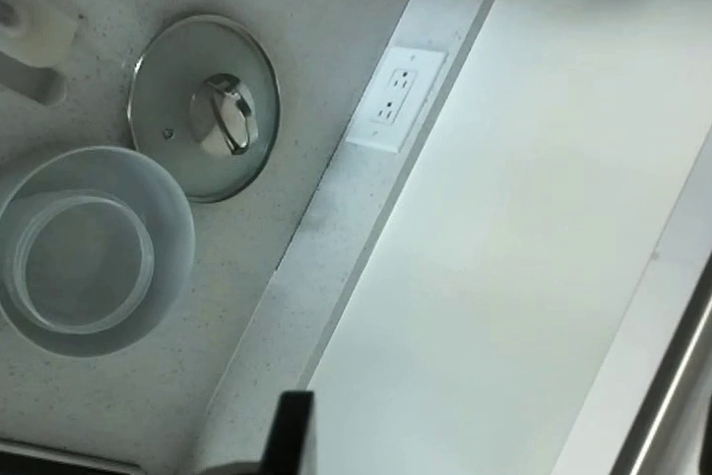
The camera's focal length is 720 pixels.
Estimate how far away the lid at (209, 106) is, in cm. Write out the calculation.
Physical size ≈ 16.4 cm
Opposite edges: (147, 46), (266, 161)
Size in pixels = √((266 - 147)² + (161 - 46)²) = 165 px
Distance = focal length × physical size / size in pixels = 720 × 16.4 / 165 = 71.6 cm
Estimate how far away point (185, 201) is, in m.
0.635
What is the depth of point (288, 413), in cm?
14.1
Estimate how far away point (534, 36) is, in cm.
78.0
